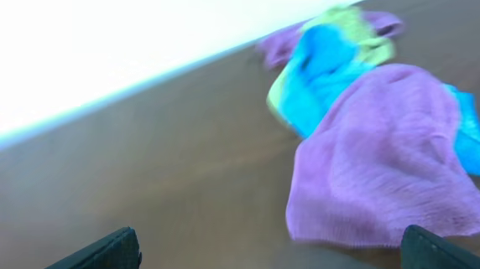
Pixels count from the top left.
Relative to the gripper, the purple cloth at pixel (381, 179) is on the right.
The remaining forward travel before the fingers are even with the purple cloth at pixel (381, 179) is 11.3 centimeters.
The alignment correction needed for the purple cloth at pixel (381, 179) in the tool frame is 9.0 centimeters right and 4.0 centimeters down.
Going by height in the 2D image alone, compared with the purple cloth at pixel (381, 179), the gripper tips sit lower.
